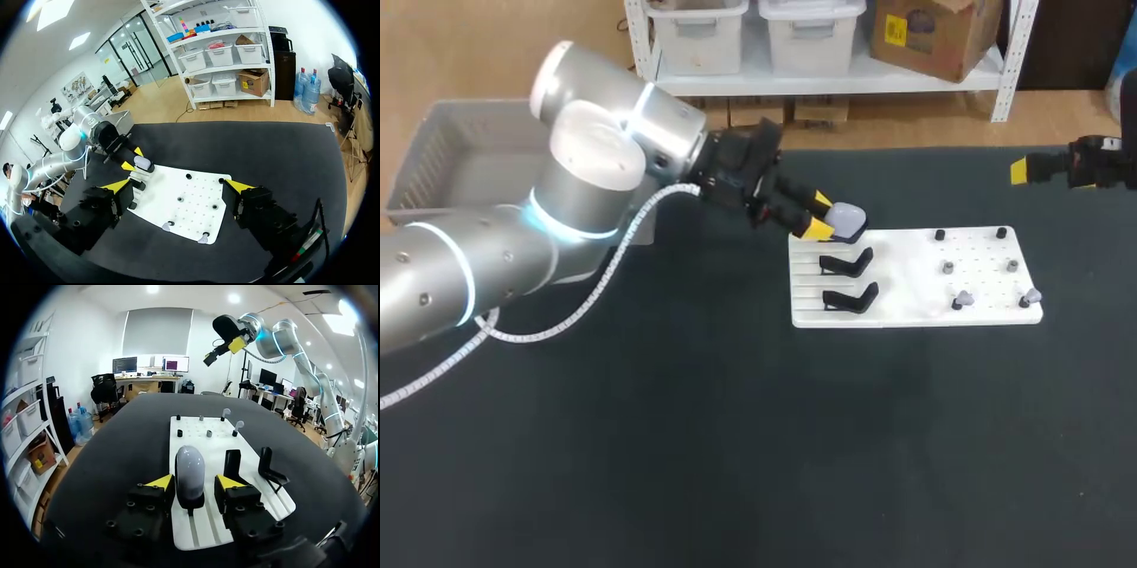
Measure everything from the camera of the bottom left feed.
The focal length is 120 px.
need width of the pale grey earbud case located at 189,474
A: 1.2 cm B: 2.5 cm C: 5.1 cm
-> B
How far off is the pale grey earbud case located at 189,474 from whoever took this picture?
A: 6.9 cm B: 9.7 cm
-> B
